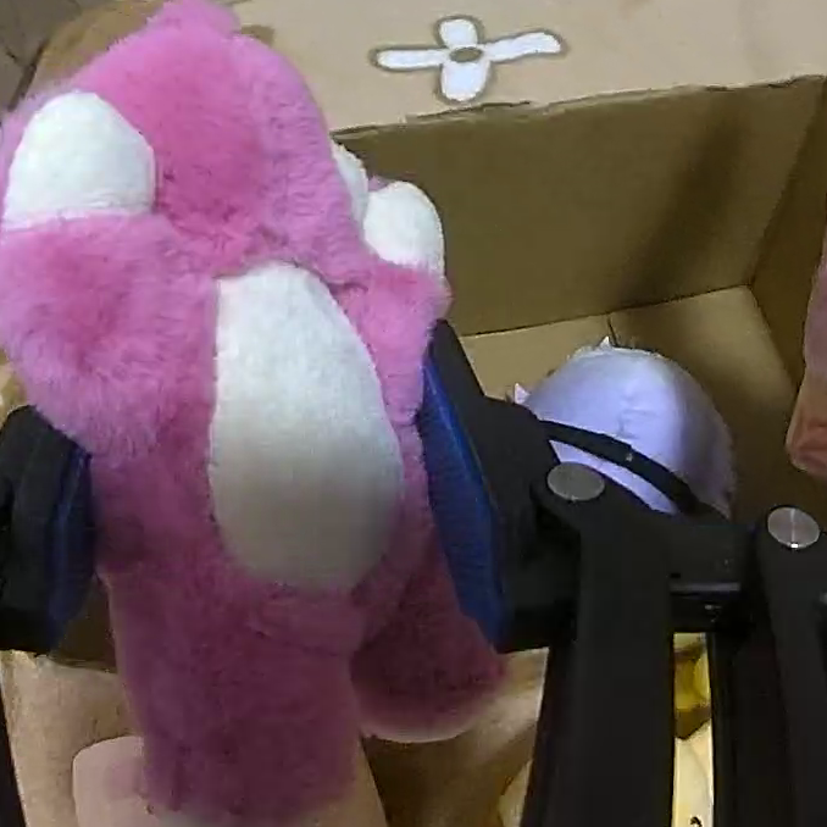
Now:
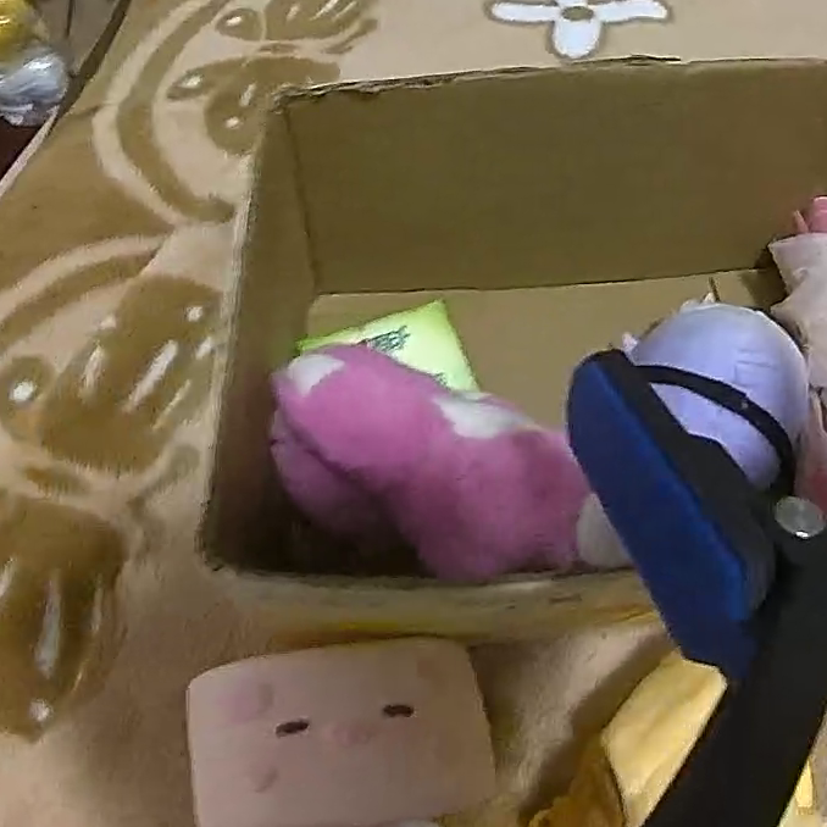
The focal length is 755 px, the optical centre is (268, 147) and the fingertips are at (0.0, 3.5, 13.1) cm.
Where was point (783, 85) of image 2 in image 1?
[661, 117]
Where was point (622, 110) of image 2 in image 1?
[497, 156]
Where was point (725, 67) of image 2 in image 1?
[596, 104]
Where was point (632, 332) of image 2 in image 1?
[523, 383]
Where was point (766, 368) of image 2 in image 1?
[651, 417]
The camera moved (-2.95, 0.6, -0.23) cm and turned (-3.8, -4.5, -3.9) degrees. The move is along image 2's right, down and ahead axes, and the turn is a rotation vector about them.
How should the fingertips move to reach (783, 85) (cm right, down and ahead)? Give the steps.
Match in image 1: (661, 117)
Lens distortion: too large to triangulate
Estimated depth: about 20.0 cm
Right of the camera: about 16.5 cm
Down from the camera: about -2.0 cm
From the fingertips = (right, down, depth) - fingertips = (16.5, -2.0, 20.0) - (0.0, 3.5, 13.1) = (16.5, -5.5, 6.9) cm
Would the fingertips close on that exact spot? no
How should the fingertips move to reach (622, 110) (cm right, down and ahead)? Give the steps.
Match in image 1: (497, 156)
Lens distortion: too large to triangulate
Estimated depth: about 21.5 cm
Right of the camera: about 11.0 cm
Down from the camera: about -1.1 cm
From the fingertips = (right, down, depth) - fingertips = (11.0, -1.1, 21.5) - (0.0, 3.5, 13.1) = (11.0, -4.6, 8.4) cm
Would the fingertips close on that exact spot? no
